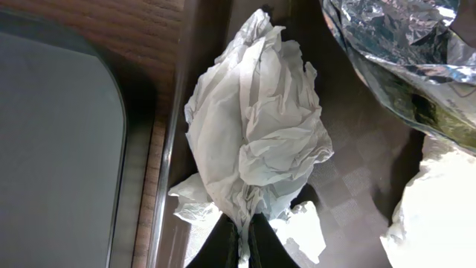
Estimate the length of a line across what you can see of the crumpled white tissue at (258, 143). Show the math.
Actual size: about 5.7 cm
Opposite edges: (194, 91), (306, 182)
Size in the image = sqrt((306 - 194)^2 + (182 - 91)^2) = 144 px
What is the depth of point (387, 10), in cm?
9.2
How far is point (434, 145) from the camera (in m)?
0.095
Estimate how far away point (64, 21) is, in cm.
10.1
